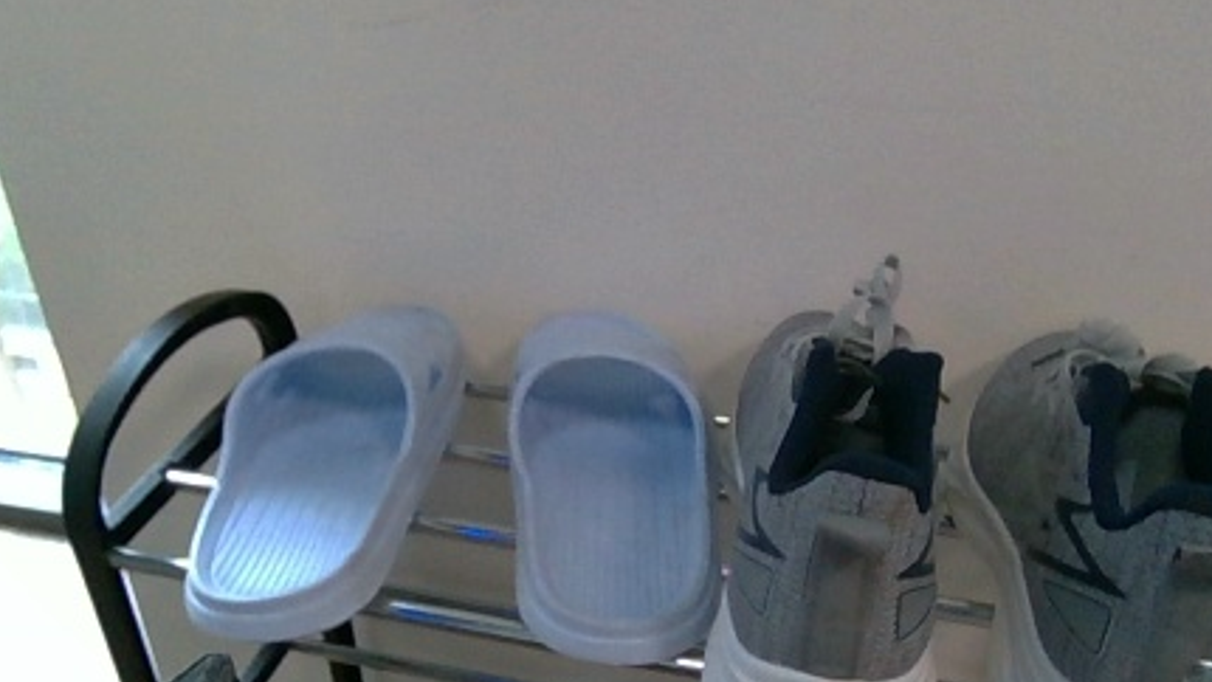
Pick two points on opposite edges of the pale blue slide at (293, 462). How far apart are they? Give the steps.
Real size ≈ 9.2 cm
Edge pixels: (223, 445), (420, 495)
Apparent size = sqrt((420 - 223)^2 + (495 - 445)^2) = 203 px
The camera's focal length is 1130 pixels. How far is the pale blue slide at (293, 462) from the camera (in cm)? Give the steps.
Depth = focal length * real size / apparent size = 1130 * 9.2 / 203 = 51.2 cm
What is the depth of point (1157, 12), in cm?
46.9
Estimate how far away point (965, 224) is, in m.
0.530
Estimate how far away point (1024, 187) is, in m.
0.517
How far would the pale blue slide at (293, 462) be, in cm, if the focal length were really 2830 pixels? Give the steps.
Depth = focal length * real size / apparent size = 2830 * 9.2 / 203 = 128.3 cm
